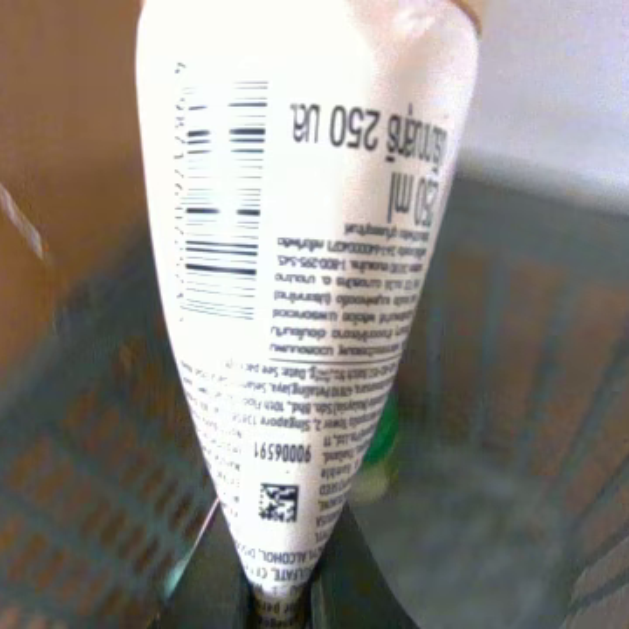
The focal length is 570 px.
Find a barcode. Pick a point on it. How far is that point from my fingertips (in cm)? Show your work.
Where the fingertips would meet: pixel (282, 516), depth ≈ 9.5 cm
Barcode: pixel (222, 107), depth ≈ 6.5 cm
Ahead = object depth - fingertip depth = 6.5 - 9.5 = -3.0 cm
Right of the fingertips ≈ -0.7 cm
Down from the fingertips ≈ -5.8 cm
Total distance = √(ahead² + right² + down²) = √((-3.0)² + (-0.7)² + (-5.8)²) = 6.6 cm
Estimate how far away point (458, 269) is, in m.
0.312
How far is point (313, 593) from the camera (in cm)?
6.9
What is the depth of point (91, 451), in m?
0.309
